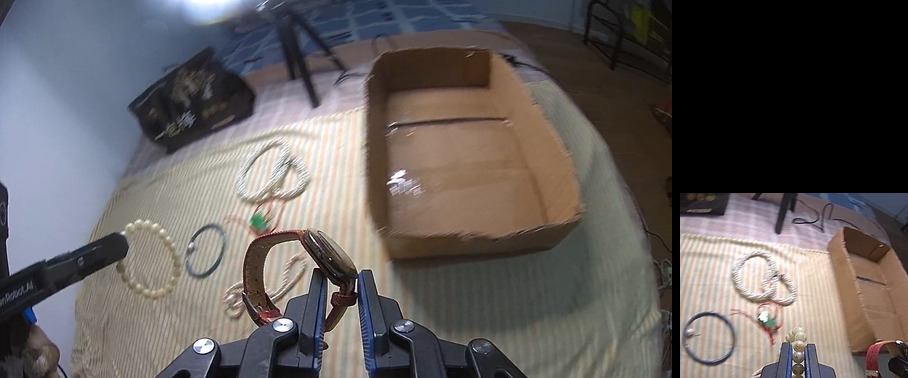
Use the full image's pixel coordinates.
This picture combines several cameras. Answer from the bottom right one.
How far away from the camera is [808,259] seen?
0.390 metres

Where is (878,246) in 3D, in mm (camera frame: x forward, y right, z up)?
(449, 207, 99)

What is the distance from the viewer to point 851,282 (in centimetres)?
31.6

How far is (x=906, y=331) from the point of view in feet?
1.196

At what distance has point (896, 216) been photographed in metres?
1.968

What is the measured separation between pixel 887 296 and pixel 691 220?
45.4cm

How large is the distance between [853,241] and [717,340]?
355mm

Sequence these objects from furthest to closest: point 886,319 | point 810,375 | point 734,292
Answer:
point 886,319 > point 734,292 > point 810,375

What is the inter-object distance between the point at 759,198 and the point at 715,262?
245mm

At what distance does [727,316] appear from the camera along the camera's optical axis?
25.6cm

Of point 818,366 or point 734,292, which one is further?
point 734,292

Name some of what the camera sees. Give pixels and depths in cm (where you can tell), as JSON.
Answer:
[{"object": "cardboard box", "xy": [878, 289], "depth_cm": 42.5}, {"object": "cream bead bracelet", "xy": [797, 362]}, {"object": "dark bangle", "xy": [709, 337]}, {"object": "white rope necklace", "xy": [761, 283]}]

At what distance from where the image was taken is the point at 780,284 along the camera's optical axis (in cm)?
32.7

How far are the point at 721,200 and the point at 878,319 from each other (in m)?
0.389

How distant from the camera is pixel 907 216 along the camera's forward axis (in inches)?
76.93

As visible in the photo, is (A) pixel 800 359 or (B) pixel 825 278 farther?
(B) pixel 825 278

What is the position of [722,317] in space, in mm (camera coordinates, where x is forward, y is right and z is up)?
(250, -95, -41)

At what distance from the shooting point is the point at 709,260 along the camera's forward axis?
0.293 m
